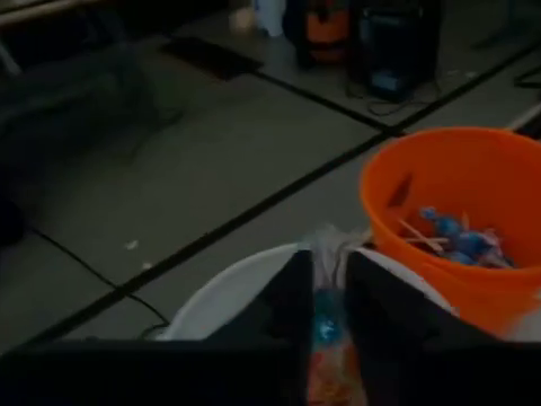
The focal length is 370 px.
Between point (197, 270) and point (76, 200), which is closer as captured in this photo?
point (197, 270)

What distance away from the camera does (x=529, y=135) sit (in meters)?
0.421

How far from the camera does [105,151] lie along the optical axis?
2379 millimetres

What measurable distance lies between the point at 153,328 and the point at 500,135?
130.9 centimetres

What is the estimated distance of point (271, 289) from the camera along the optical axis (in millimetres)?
78

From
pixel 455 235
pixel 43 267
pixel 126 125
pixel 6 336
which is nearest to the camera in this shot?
pixel 455 235

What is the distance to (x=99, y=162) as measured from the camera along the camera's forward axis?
2.281m

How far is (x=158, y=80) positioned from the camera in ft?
10.402

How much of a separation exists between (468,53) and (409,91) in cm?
69.8

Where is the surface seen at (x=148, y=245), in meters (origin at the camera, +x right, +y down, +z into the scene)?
(-0.538, 0.188, 1.662)

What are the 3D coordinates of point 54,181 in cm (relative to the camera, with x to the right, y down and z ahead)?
(-124.3, -12.7, 220.6)

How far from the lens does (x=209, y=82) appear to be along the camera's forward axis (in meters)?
2.963

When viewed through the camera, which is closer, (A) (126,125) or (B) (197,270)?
(B) (197,270)

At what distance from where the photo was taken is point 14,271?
5.525 feet

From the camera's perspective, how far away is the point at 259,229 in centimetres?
161.0

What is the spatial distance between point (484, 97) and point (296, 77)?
4.334ft

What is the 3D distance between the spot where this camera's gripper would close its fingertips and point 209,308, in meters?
0.114

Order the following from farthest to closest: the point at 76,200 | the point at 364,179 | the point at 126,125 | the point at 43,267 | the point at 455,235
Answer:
the point at 126,125 > the point at 76,200 > the point at 43,267 > the point at 455,235 > the point at 364,179

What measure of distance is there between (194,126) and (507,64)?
2.168m

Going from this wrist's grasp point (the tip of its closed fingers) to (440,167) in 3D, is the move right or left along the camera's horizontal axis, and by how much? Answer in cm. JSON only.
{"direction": "right", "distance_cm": 12.3}

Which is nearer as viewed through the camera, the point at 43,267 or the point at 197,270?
the point at 197,270

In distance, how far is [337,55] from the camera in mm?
2699

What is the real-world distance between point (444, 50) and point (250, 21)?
6.850ft

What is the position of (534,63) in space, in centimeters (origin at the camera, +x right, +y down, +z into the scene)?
(176.8, -93.4, 229.1)

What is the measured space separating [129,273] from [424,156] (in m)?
1.483

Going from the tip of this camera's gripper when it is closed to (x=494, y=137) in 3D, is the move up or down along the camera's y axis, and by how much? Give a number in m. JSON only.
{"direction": "up", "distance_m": 0.071}

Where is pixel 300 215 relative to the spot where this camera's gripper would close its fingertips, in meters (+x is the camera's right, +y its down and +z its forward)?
(0.117, 0.038, 1.519)
